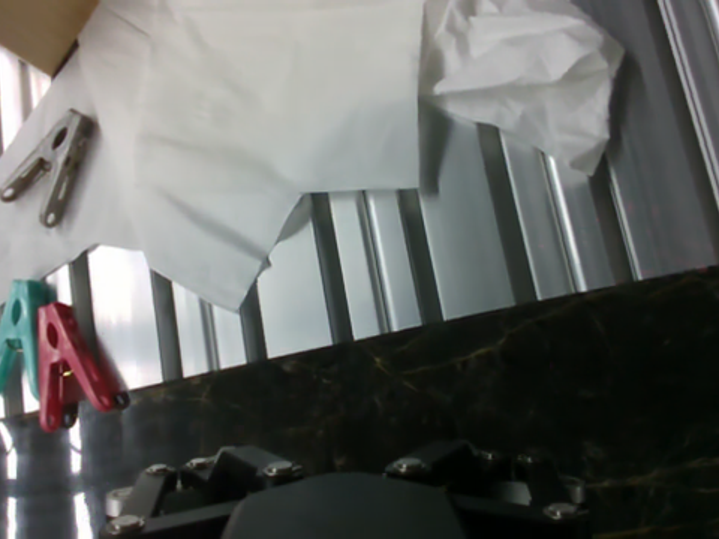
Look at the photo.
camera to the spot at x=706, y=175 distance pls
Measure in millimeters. About 279 millimeters
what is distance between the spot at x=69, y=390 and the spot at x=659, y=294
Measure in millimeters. About 261 millimeters
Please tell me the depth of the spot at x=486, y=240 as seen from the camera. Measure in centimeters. About 29.0 centimeters
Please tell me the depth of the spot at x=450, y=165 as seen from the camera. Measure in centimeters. About 29.8 centimeters
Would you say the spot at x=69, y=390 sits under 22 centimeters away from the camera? No
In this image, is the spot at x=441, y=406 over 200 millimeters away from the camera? Yes
